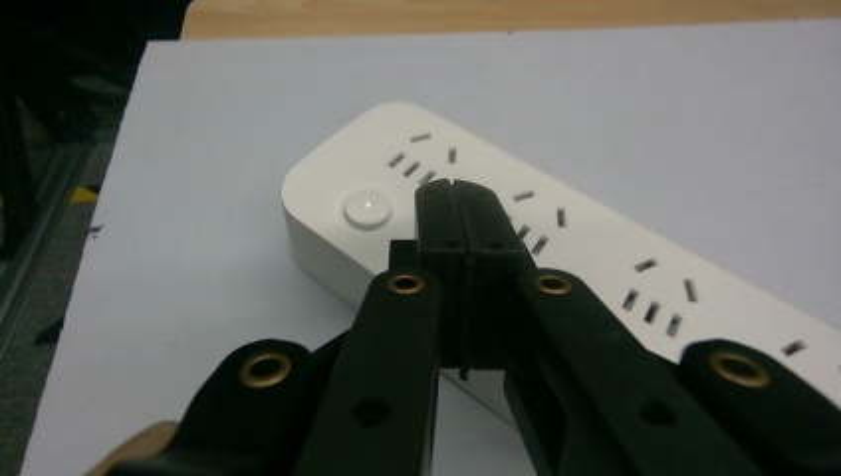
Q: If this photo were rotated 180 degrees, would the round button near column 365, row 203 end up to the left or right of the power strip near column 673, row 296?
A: Right
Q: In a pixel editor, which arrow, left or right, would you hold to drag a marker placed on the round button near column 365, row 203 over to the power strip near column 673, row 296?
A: Right
